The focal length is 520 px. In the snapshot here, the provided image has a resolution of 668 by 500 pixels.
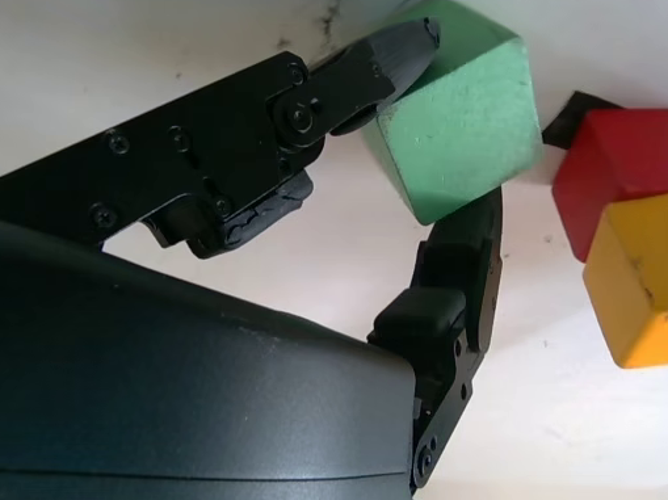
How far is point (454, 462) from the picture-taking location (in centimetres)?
65.8

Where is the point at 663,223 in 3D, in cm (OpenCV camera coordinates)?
(11.7, -0.9, 17.5)

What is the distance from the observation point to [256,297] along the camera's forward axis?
326 millimetres

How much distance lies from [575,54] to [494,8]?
40 millimetres

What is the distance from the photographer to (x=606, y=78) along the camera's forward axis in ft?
0.65

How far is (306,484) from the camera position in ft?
0.25

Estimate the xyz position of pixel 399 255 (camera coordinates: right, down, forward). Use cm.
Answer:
(3.8, 0.3, 29.4)

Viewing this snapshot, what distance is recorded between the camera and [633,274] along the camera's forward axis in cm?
16.9

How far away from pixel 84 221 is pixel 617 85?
0.20 metres

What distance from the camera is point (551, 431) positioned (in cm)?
56.1

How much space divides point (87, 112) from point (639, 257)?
0.712ft

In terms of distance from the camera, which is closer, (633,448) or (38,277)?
(38,277)

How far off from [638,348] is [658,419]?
464 mm

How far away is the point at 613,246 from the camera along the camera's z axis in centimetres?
18.1

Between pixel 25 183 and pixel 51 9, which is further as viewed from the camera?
pixel 51 9

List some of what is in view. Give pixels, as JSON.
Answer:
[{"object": "green block", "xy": [458, 129]}]

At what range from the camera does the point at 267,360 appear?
7.0 centimetres
